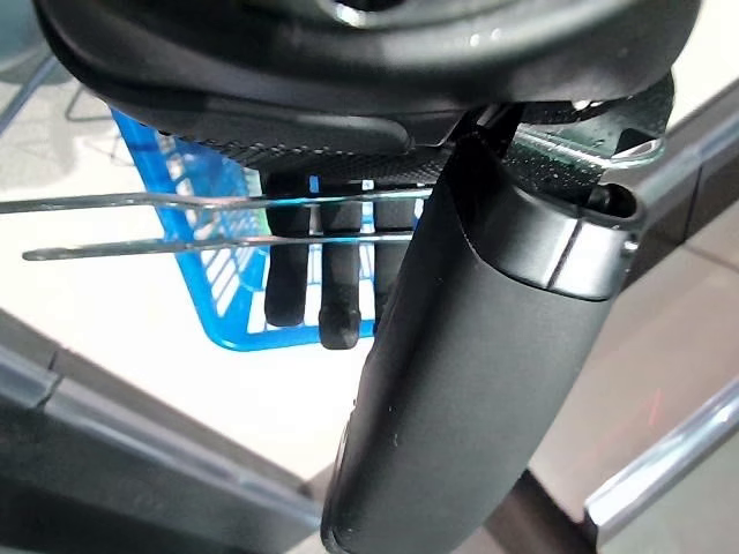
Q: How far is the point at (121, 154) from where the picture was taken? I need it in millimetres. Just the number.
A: 558
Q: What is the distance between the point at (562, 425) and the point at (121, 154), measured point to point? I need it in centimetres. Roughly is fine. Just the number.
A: 105
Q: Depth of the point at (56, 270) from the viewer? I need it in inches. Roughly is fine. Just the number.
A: 23
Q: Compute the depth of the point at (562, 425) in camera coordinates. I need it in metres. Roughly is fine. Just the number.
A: 0.91
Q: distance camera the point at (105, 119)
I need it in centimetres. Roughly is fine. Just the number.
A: 53
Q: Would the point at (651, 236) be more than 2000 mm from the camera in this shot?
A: no
